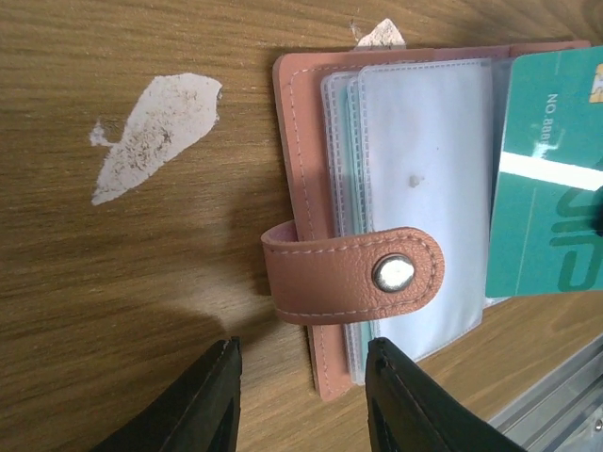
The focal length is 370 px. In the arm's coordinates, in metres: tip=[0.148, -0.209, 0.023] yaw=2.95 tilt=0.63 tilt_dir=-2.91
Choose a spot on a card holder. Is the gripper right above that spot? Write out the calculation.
Card holder: pixel (323, 287)
Where the gripper would land: (273, 338)
Offset right in the image ≈ 0.001 m
Offset up in the image ≈ 0.023 m
Image right, in the arm's axes = (cos(yaw), sin(yaw)) = (cos(2.95), sin(2.95)) = (-0.982, 0.190)
Image up, in the arm's axes = (-sin(yaw), cos(yaw)) = (-0.190, -0.982)
Move = offset right × image right + offset up × image up = 0.001 × (-0.982, 0.190) + 0.023 × (-0.190, -0.982) = (-0.005, -0.022) m
Goal = tip + move = (0.148, -0.209) + (-0.005, -0.022) = (0.143, -0.231) m
Distance to move = √((-0.005)² + (-0.022)²) = 0.023 m
Lined up (within 0.02 m)? 0.023 ≥ 0.02, so no
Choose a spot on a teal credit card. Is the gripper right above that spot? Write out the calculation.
Teal credit card: pixel (545, 242)
Where the gripper would land: (273, 338)
Offset right in the image ≈ 0.093 m
Offset up in the image ≈ 0.021 m
Image right, in the arm's axes = (cos(yaw), sin(yaw)) = (cos(2.95), sin(2.95)) = (-0.982, 0.190)
Image up, in the arm's axes = (-sin(yaw), cos(yaw)) = (-0.190, -0.982)
Move = offset right × image right + offset up × image up = 0.093 × (-0.982, 0.190) + 0.021 × (-0.190, -0.982) = (-0.095, -0.003) m
Goal = tip + move = (0.148, -0.209) + (-0.095, -0.003) = (0.053, -0.212) m
Distance to move = √((-0.095)² + (-0.003)²) = 0.095 m
Lined up (within 0.02 m)? 0.095 ≥ 0.02, so no
